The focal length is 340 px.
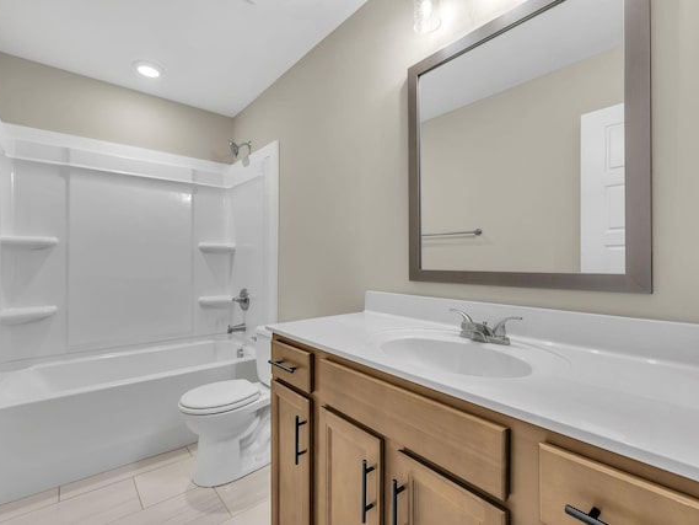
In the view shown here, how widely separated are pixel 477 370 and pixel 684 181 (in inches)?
28.5

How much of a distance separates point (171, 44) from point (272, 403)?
214 cm

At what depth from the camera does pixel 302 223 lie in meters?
2.16

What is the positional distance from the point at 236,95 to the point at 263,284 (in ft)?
4.92

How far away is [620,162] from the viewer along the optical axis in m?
0.98

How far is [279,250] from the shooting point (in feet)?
7.77

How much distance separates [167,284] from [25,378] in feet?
3.39

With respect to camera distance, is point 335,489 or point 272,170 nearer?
point 335,489

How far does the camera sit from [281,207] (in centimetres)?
234

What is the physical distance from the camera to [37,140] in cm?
222

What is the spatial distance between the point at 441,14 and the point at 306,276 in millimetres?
1450

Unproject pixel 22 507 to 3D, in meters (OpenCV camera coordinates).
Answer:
(-1.56, 1.17, 1.57)

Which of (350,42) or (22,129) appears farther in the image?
(22,129)

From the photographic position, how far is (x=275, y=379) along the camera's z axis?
127 cm

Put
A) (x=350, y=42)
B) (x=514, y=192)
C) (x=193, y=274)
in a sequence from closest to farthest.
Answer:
1. (x=514, y=192)
2. (x=350, y=42)
3. (x=193, y=274)

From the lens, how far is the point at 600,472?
1.71 feet

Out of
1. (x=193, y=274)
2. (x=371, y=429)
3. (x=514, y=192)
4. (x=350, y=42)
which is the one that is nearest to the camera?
(x=371, y=429)

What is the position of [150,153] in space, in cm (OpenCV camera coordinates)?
(-159, -87, 267)

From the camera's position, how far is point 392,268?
62.8 inches

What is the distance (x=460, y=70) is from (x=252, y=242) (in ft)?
6.26

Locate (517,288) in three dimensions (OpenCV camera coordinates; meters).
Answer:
(0.57, 0.09, 1.19)

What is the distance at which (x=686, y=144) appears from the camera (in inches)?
35.0

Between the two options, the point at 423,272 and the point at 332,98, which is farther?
the point at 332,98
